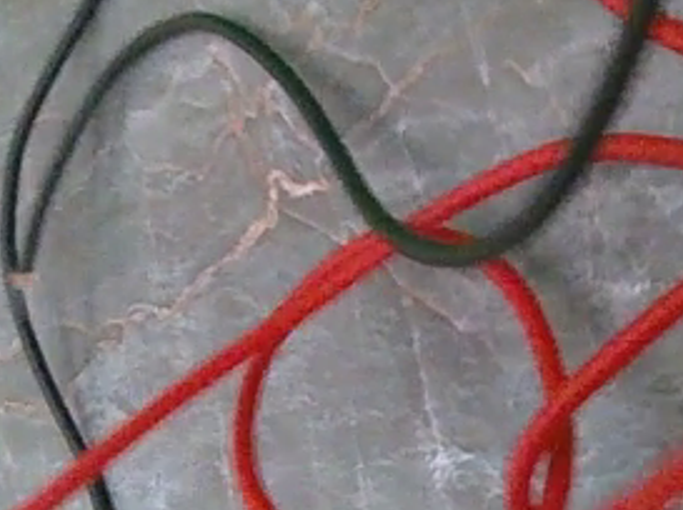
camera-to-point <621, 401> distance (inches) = 4.6
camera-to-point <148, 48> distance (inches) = 7.5
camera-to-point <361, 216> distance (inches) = 5.9
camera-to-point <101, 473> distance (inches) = 8.0
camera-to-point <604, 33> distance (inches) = 4.6
